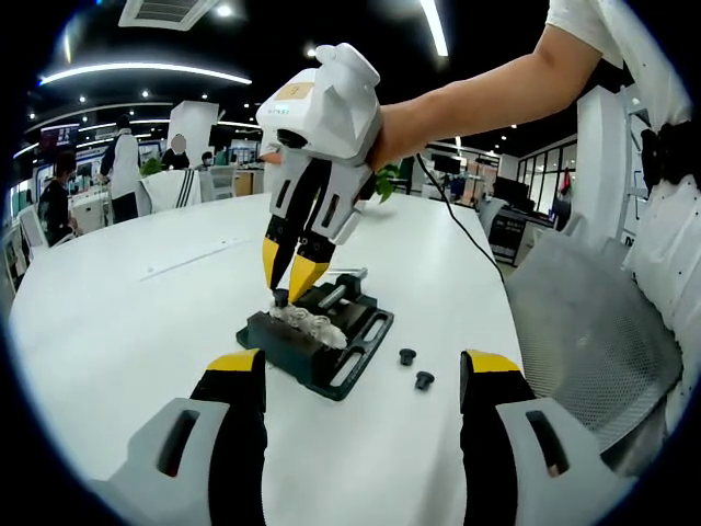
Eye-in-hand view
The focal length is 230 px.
1. If you measured from the camera, would the stopper at 283,296 or the spot at 302,358 be closer?
the spot at 302,358
2. For this image, determine the depth of the spot at 243,149. I need it in cm.
519.8 centimeters
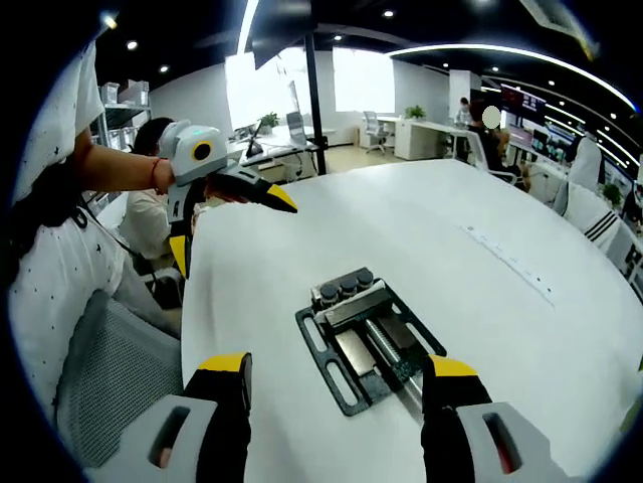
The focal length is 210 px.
3. If you measured from the camera, would the spot at 381,148 or the spot at 439,378 be closer?
the spot at 439,378
4. For this image, determine the depth of the spot at 366,282. I need it in cm.
24.8 centimeters
